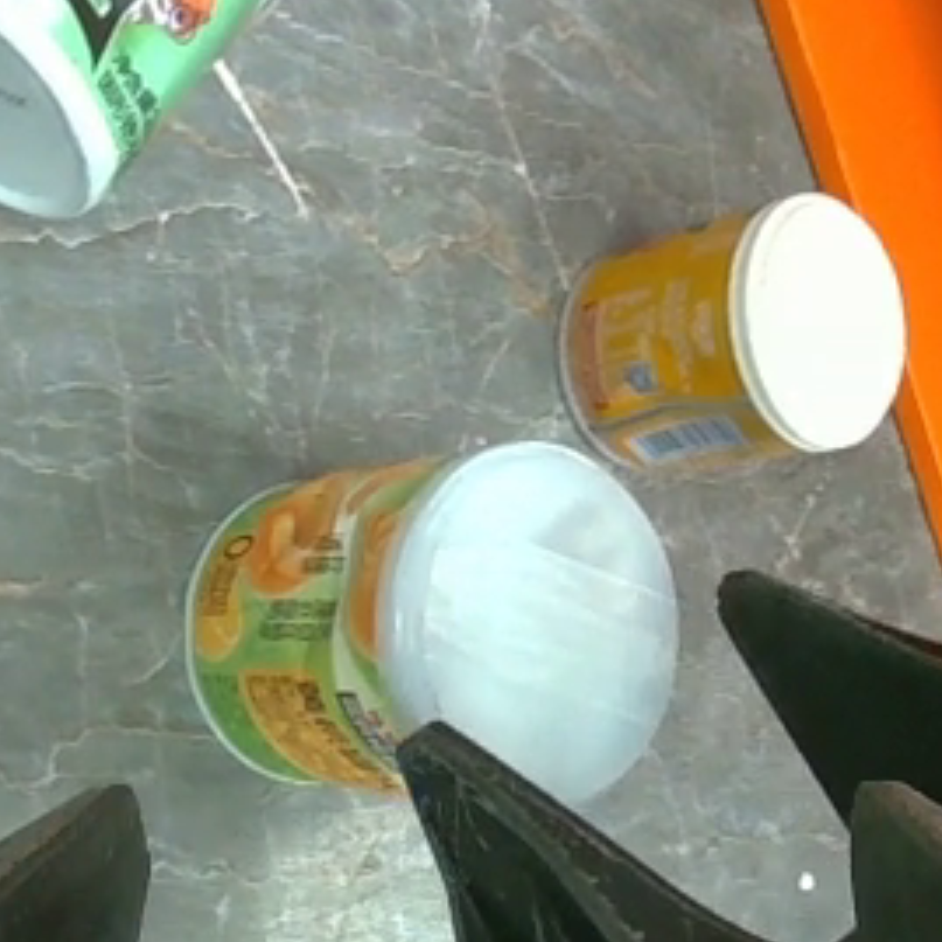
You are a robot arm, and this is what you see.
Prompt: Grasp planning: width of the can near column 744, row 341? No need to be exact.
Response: roughly 6cm

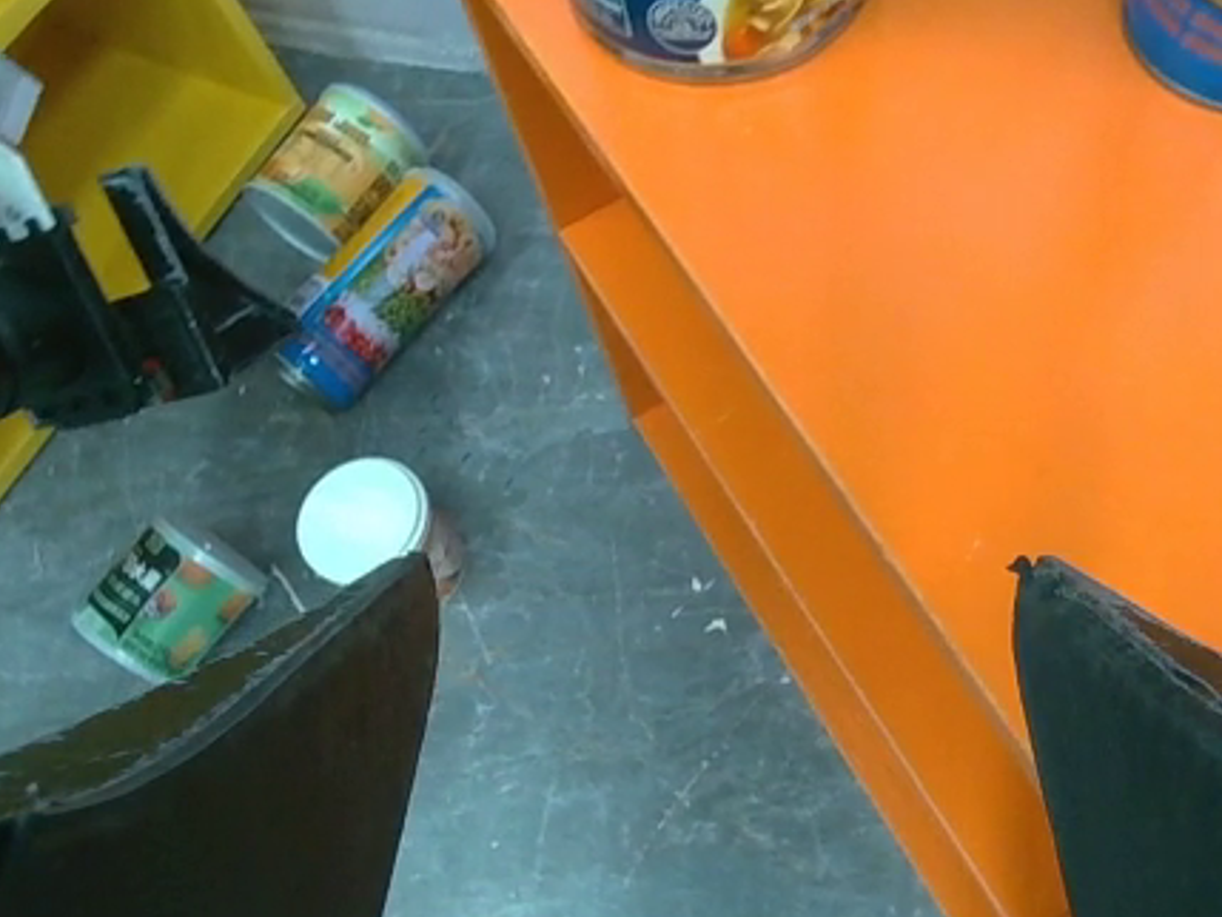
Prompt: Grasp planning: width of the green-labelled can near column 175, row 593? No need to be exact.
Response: roughly 7cm

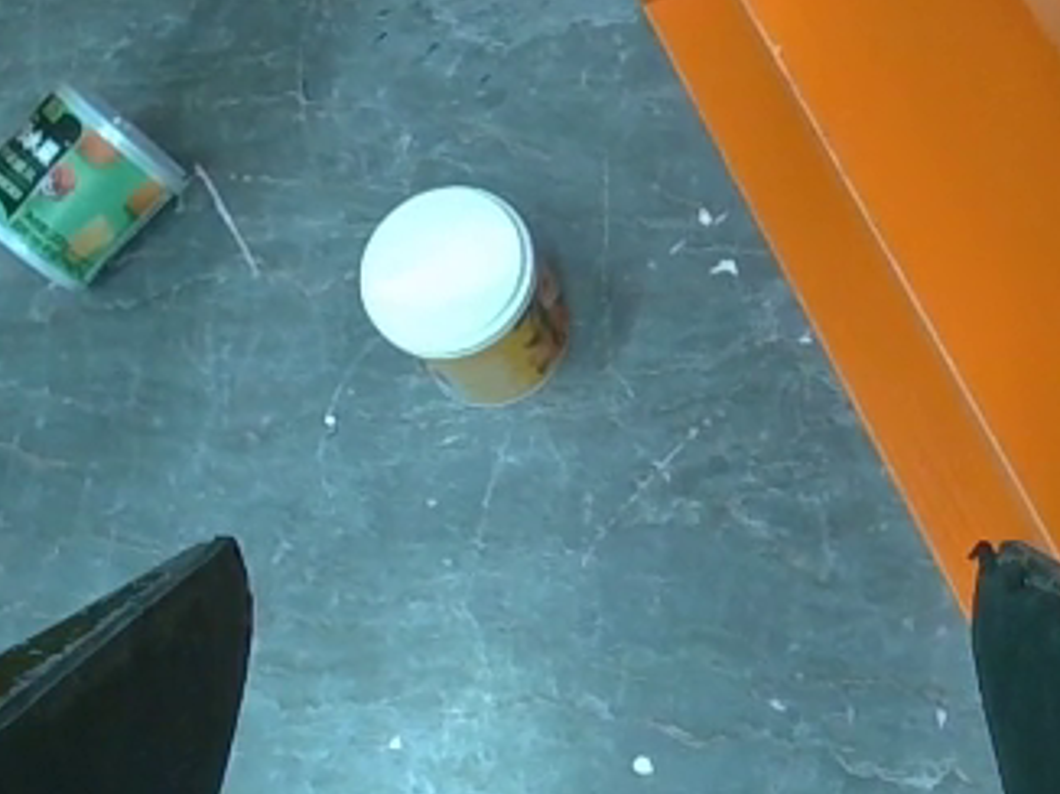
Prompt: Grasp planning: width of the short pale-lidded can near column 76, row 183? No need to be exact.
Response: roughly 7cm

